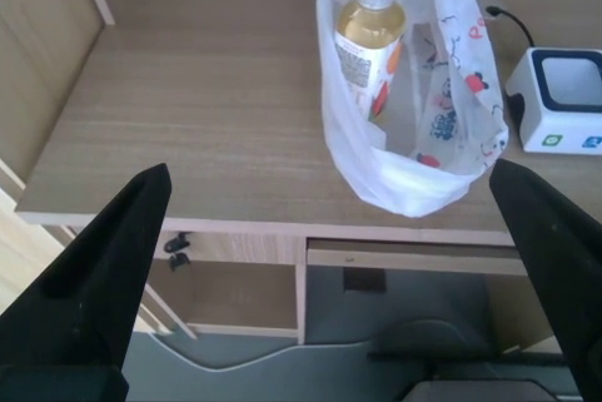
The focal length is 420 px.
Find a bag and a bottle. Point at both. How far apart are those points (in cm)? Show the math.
Bag: pixel (411, 172), depth ≈ 35.8 cm
Bottle: pixel (369, 29), depth ≈ 38.8 cm
Gap across the image ≈ 13.8 cm
Depth gap = 38.8 − 35.8 = 3.0 cm
Straight-line distance = √(gap across the image² + depth gap²) = √(13.8² + 3.0²) = 14.1 cm
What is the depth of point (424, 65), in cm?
54.9
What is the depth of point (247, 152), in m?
0.482
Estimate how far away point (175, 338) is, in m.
1.058
